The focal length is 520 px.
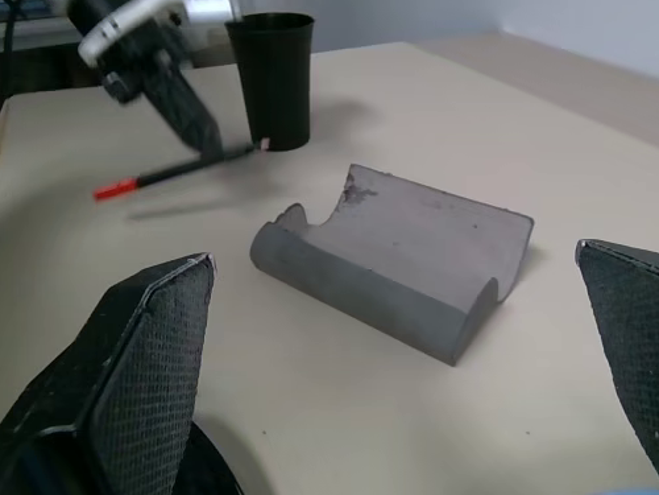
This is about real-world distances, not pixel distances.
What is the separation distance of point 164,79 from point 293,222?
13.1 cm

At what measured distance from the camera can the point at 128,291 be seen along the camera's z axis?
76 mm

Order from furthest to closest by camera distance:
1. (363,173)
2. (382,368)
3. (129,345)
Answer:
(363,173)
(382,368)
(129,345)

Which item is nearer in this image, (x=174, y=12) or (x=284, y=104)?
(x=174, y=12)

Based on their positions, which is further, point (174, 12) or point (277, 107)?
point (277, 107)

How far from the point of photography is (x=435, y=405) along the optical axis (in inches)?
10.44

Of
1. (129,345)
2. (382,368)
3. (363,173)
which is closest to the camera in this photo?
(129,345)

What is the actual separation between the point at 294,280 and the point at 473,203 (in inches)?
5.37

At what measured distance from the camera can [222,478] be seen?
0.217m

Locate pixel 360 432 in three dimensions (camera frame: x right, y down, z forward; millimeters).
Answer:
(15, 90, 254)

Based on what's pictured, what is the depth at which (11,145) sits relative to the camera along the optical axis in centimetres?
54.7

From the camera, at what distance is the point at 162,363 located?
7.5 centimetres

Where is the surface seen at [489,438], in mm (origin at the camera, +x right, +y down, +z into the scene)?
(77, 92, 246)

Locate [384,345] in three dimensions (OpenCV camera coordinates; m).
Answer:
(0.032, 0.057, 0.301)

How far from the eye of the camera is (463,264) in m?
0.342

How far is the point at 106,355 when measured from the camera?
0.064 meters

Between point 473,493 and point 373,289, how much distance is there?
11.7cm

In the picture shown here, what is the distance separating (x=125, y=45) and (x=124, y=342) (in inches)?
12.88

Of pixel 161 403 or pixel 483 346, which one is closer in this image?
pixel 161 403

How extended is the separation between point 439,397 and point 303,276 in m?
0.108

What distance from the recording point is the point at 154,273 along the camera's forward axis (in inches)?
3.23

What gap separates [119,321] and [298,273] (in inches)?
10.01

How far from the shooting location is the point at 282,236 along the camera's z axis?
0.322 m
